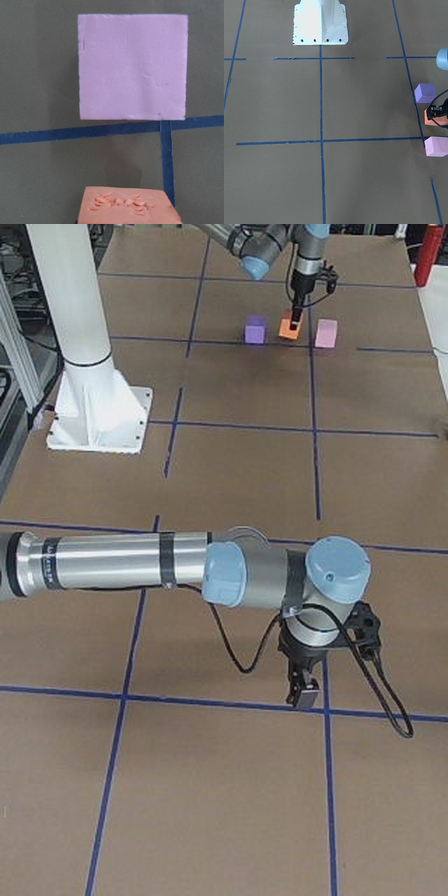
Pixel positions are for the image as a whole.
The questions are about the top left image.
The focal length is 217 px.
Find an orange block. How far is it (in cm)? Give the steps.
Location: (125, 207)
Edges: (80, 205), (172, 205)
Size in the image = 172 - 80 = 92 px
Real size ≈ 6.0 cm
Distance = focal length × real size / size in the image = 217 × 6.0 / 92 = 14.2 cm
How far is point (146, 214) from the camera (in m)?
0.132
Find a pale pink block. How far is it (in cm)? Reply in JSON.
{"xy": [132, 67], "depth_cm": 12.3}
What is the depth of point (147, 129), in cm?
18.6
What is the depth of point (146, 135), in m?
0.187
